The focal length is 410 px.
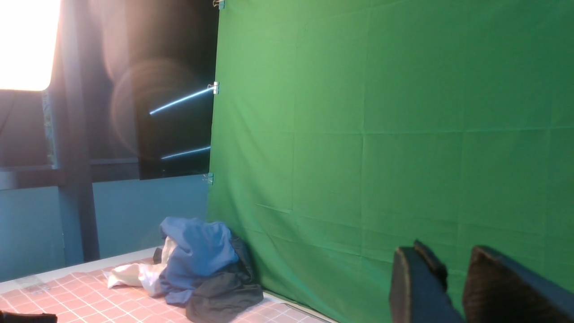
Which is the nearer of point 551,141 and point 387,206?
point 551,141

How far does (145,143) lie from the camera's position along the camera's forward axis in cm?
147.9

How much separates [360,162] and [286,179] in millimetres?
208

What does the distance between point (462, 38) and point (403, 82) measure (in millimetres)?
124

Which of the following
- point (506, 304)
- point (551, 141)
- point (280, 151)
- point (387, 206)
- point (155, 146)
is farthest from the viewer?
point (155, 146)

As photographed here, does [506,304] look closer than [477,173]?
Yes

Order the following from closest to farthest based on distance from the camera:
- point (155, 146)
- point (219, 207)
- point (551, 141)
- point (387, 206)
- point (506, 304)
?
point (506, 304) < point (551, 141) < point (387, 206) < point (219, 207) < point (155, 146)

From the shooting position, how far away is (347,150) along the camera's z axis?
0.867 m

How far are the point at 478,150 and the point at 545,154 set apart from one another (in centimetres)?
10.0

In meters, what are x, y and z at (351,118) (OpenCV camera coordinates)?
(0.119, -0.107, 0.856)

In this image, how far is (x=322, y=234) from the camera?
3.024ft

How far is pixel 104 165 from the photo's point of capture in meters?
1.694

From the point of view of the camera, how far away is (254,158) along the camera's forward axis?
104.1 cm

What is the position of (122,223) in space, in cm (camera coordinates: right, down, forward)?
(-72.8, 23.0, 171.8)

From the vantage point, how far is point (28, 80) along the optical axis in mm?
1346

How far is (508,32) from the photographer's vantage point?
2.179 feet

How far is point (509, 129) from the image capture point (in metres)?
0.671

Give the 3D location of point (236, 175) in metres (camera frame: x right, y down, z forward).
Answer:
(-0.159, 0.018, 1.086)

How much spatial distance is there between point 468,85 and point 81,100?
4.783 feet

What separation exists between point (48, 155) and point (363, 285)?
135.8cm

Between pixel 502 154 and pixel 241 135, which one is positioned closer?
pixel 502 154

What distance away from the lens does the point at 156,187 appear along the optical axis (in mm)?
1800

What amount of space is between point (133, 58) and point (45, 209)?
2.306 feet
